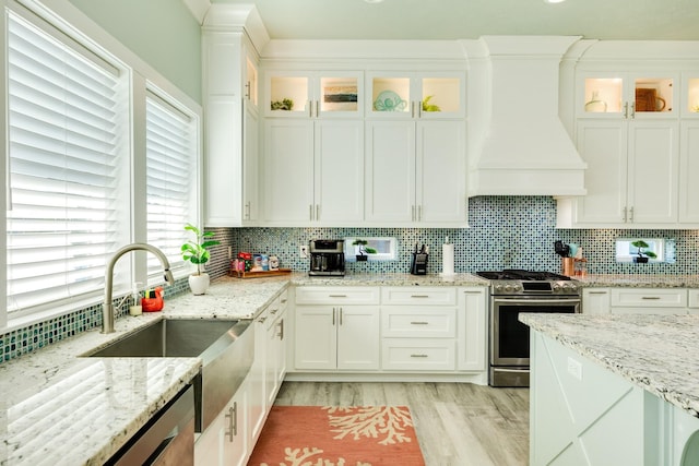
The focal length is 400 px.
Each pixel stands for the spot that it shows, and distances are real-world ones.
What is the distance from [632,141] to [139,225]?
12.8 ft

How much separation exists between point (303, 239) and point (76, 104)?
2.30 m

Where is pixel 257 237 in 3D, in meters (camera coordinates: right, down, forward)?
(-0.87, 0.04, 3.81)

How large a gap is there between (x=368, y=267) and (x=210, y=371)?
8.16 ft

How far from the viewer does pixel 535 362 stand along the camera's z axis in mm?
1937

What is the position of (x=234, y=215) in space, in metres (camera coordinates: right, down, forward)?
(-0.88, -0.13, 3.08)

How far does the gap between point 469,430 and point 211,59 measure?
3.18 metres

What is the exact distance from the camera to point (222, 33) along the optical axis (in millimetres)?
3006

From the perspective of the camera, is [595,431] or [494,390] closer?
[595,431]

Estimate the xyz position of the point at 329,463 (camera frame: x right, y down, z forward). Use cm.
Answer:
(-11, 127, 223)

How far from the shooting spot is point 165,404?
1.09m

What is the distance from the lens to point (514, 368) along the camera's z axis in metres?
3.25

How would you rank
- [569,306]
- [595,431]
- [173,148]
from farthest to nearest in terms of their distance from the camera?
[569,306] → [173,148] → [595,431]

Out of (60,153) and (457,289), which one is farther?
(457,289)

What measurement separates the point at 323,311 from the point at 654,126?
326 centimetres

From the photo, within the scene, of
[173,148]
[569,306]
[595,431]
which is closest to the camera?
[595,431]

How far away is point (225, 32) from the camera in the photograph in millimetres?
3002

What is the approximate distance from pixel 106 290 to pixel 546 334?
1.87m

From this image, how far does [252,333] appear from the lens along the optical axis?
6.69 feet

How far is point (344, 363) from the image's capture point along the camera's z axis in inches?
130

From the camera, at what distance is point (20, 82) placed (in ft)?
4.53

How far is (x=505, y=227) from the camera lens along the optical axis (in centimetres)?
380

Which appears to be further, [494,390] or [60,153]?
[494,390]
